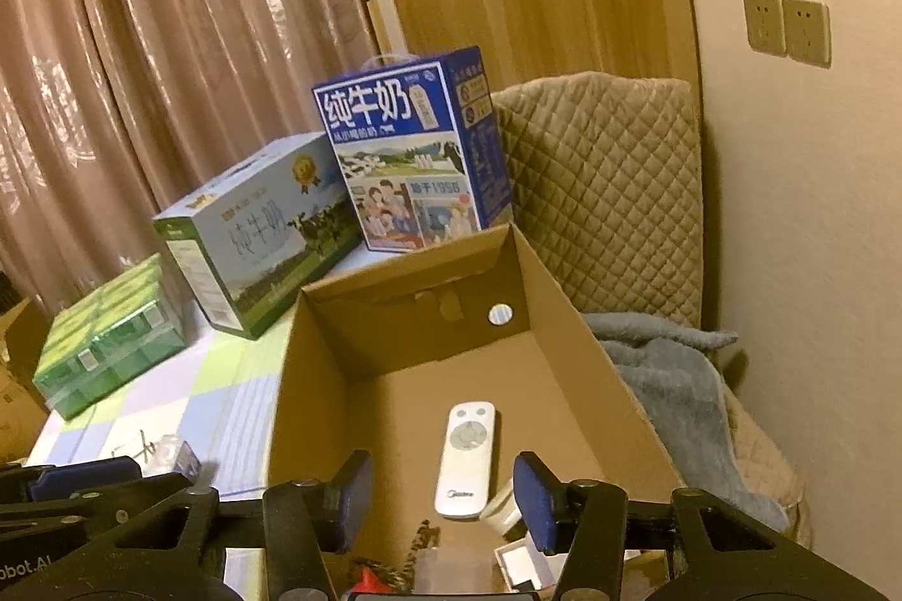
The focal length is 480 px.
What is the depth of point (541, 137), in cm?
66.5
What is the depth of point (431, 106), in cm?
52.8
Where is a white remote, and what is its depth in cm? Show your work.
Position in the image: (466, 458)
Edges: (441, 456), (491, 462)
Size in pixels = √((491 - 441)² + (462 - 456)²) = 50 px
Physical size ≈ 4.3 cm
Distance from the camera = focal length × physical size / size in pixels = 480 × 4.3 / 50 = 41.3 cm
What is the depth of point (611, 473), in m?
0.333
